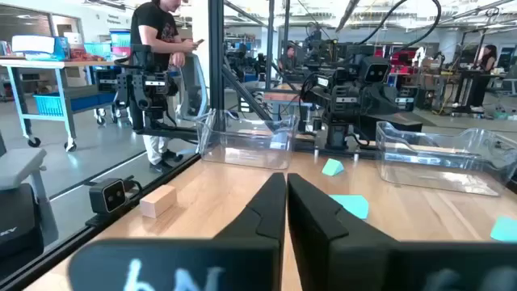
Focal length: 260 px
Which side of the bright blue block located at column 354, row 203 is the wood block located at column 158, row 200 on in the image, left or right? left
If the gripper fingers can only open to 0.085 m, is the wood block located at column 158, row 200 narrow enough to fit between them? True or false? True
